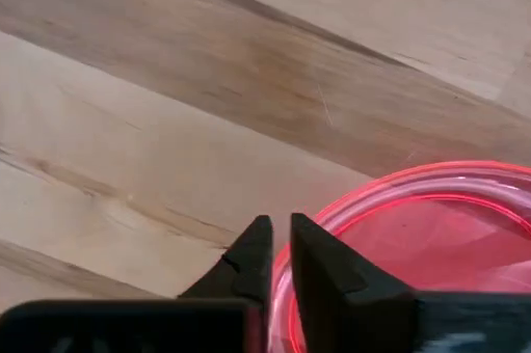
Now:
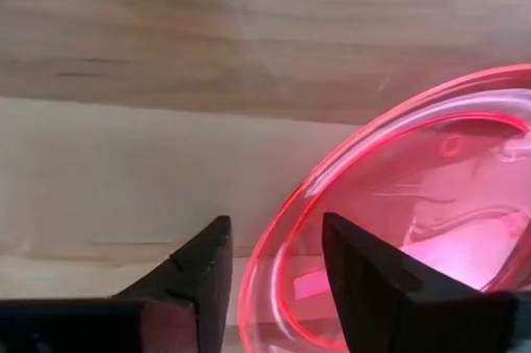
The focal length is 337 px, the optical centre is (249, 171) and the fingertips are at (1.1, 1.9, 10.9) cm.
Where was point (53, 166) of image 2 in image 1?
[172, 146]
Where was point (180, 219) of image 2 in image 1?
[234, 211]
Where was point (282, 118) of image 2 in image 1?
[328, 159]
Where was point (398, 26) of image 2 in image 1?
[425, 118]
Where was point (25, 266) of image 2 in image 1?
[122, 211]
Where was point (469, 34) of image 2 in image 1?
[480, 138]
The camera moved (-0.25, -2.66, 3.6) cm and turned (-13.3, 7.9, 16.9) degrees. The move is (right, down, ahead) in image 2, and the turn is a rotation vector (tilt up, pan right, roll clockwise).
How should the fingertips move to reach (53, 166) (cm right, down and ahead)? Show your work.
Same point in image 1: (172, 146)
Lens distortion: small
With the camera's turn undone = (172, 146) rotated by (13.3, -7.9, -16.9) degrees = (101, 96)
Disparity in y = 96 - 166 = -70 px
Pixels from centre = 96 - 171 = -75 px
Depth = (focal length * move down - pixels from centre * move ahead) / disparity = (337 * (-2.66) - (-75) * 3.6) / (-70) = (-896.42 - (-270)) / (-70) = -626.42 / (-70) = 8.9 cm
Right of the camera = (x - centre x) * depth / focal length = (53 - 249) * 8.9 / 337 = -5.2 cm
Down from the camera = (y - centre y) * depth / focal length = (166 - 171) * 8.9 / 337 = -0.1 cm
Offset = (right, down, depth) - fingertips = (-5.2, -0.1, 8.9) - (1.1, 1.9, 10.9) = (-6.3, -2.0, -2.0) cm
If I closed now, would that point be between the fingertips? no
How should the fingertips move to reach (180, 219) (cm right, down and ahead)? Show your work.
Same point in image 1: (234, 211)
Lens distortion: small
With the camera's turn undone = (234, 211) rotated by (13.3, -7.9, -16.9) degrees = (188, 143)
Disparity in y = 143 - 219 = -76 px
Pixels from centre = 143 - 171 = -28 px
Depth = (focal length * move down - pixels from centre * move ahead) / disparity = (337 * (-2.66) - (-28) * 3.6) / (-76) = (-896.42 - (-100.8)) / (-76) = -795.62 / (-76) = 10.5 cm
Right of the camera = (x - centre x) * depth / focal length = (180 - 249) * 10.5 / 337 = -2.1 cm
Down from the camera = (y - centre y) * depth / focal length = (219 - 171) * 10.5 / 337 = 1.5 cm
Offset = (right, down, depth) - fingertips = (-2.1, 1.5, 10.5) - (1.1, 1.9, 10.9) = (-3.2, -0.4, -0.4) cm
If I closed now, would that point be between the fingertips? maybe
